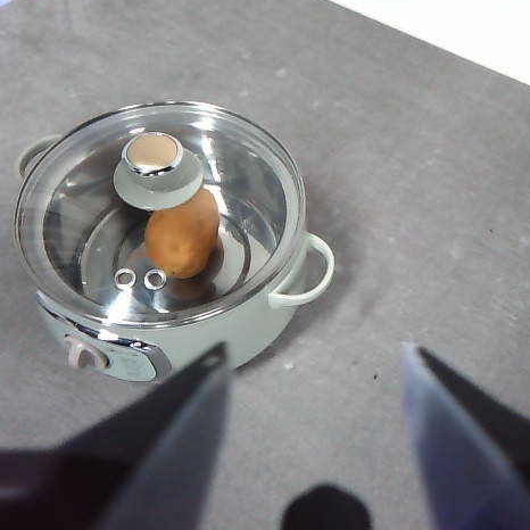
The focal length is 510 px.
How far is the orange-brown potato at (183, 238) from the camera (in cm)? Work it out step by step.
Real size ≈ 7.1 cm
Endpoints: (148, 256), (218, 221)
Size in pixels = √((218 - 148)² + (256 - 221)²) = 78 px
Distance = focal length · real size / size in pixels = 510 · 7.1 / 78 = 46.4 cm
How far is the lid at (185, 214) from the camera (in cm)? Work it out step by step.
Real size ≈ 23.8 cm
Endpoints: (16, 214), (303, 214)
Size in pixels = 303 - 16 = 287 px
Distance = focal length · real size / size in pixels = 510 · 23.8 / 287 = 42.3 cm
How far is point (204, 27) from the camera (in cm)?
79.9
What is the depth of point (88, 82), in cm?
71.2
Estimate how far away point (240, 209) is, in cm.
52.1
